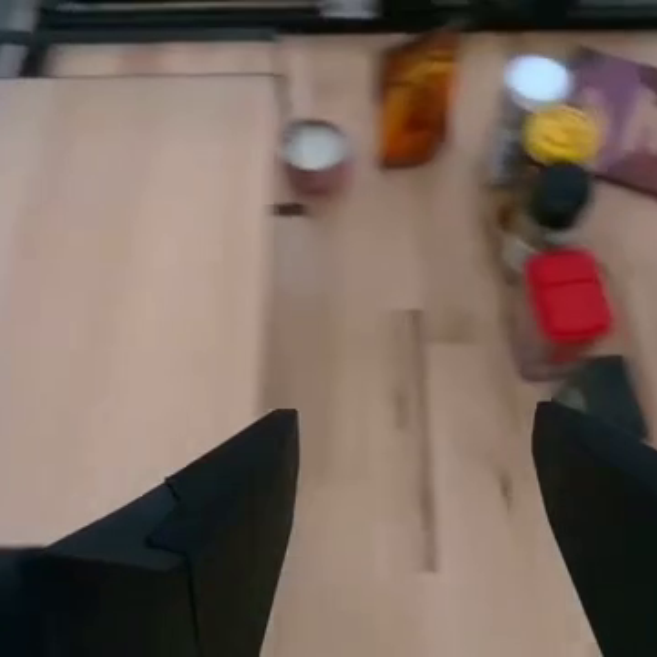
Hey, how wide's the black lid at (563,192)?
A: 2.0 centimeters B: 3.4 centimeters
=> B: 3.4 centimeters
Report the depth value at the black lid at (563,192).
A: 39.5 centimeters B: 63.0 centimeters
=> A: 39.5 centimeters
